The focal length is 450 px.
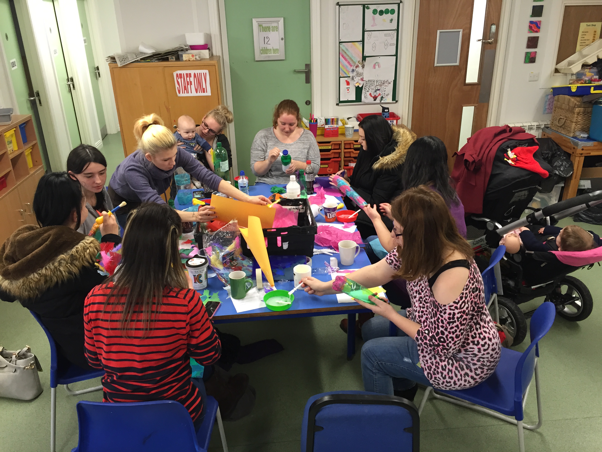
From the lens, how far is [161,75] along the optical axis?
14.9 feet

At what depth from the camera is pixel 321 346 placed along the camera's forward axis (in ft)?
9.43

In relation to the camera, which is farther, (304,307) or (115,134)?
(115,134)

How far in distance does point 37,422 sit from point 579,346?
10.6 feet

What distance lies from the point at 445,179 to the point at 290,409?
5.42 feet

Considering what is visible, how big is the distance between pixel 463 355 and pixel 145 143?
212cm

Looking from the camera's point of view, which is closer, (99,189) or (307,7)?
(99,189)

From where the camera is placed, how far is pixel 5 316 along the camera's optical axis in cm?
324

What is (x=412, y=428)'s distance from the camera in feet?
4.26

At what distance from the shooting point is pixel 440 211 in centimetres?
171

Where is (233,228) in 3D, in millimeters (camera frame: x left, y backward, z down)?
(369, -2420, 15)

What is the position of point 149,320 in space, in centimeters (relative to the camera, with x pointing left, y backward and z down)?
(50, -148, 31)

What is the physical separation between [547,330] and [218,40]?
4.49 metres

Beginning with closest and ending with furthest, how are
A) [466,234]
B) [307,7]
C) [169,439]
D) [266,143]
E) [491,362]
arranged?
[169,439]
[491,362]
[466,234]
[266,143]
[307,7]

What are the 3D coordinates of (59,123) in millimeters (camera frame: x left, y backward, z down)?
(3147, -5797, -1327)

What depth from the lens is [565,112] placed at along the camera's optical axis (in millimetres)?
4820

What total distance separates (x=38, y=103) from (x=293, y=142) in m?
3.69

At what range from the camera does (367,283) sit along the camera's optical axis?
2.16 m

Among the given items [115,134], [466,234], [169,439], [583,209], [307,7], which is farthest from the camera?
[115,134]

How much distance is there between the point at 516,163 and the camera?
3.33 m

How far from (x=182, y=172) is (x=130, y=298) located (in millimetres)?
2093

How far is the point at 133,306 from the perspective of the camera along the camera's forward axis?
4.85 ft
